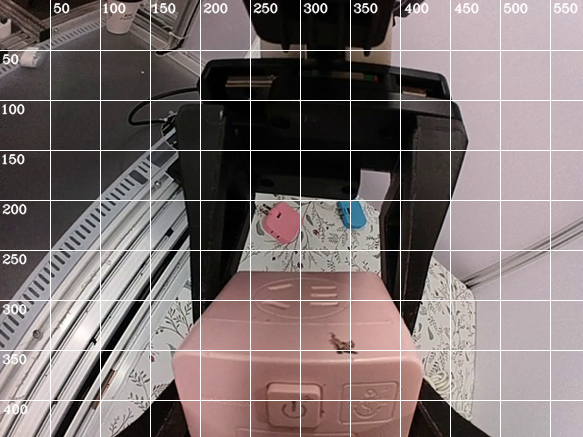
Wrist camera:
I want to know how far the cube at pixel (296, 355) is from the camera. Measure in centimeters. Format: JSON {"answer_cm": 6.2}
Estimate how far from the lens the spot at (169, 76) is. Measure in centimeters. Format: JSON {"answer_cm": 56.3}
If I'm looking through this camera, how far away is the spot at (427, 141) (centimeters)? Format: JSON {"answer_cm": 9.3}
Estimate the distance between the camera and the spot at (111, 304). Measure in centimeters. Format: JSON {"answer_cm": 32.7}
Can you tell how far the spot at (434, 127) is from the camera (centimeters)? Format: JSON {"answer_cm": 9.3}
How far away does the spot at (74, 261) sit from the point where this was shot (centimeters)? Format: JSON {"answer_cm": 32.2}
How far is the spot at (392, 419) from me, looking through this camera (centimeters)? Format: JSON {"answer_cm": 6.2}
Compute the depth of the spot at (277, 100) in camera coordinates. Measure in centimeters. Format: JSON {"answer_cm": 10.3}
